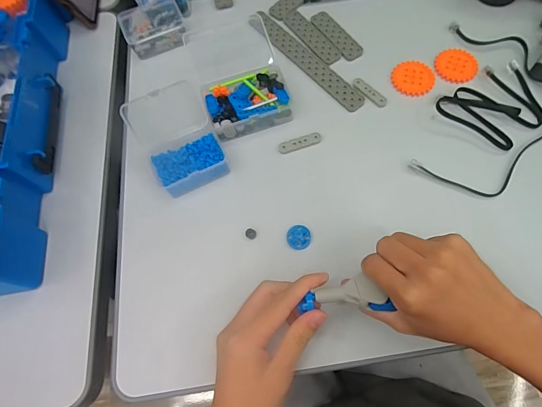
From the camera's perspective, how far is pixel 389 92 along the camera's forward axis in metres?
0.41

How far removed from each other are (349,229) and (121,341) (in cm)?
24.5

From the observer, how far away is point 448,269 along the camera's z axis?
23.4 cm

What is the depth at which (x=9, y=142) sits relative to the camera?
0.36 m

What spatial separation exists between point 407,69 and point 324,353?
33.6 cm

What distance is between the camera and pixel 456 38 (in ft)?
1.40

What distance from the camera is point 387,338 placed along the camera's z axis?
1.016 ft

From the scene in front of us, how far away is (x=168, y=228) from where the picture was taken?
379 millimetres

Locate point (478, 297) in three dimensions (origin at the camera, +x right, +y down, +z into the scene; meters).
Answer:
(0.149, 0.068, 0.239)

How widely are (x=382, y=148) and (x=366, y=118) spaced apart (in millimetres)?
42

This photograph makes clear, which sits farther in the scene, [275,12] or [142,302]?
[275,12]

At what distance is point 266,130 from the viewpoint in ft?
1.34

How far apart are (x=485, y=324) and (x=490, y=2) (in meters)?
0.42

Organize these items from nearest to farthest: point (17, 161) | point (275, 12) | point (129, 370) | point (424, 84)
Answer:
1. point (129, 370)
2. point (17, 161)
3. point (424, 84)
4. point (275, 12)

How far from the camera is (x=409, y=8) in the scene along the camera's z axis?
459 mm

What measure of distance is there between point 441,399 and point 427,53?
40.4 centimetres

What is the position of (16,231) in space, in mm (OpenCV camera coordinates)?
(-238, 27, 354)

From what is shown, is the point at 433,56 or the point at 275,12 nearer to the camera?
the point at 433,56

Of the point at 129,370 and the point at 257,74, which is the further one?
the point at 257,74

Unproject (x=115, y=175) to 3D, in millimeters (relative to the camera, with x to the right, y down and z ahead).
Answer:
(-172, -31, 411)

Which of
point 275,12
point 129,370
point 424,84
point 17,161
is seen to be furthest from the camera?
point 275,12

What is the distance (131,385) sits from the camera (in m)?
0.32

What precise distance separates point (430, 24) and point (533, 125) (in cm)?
18.3
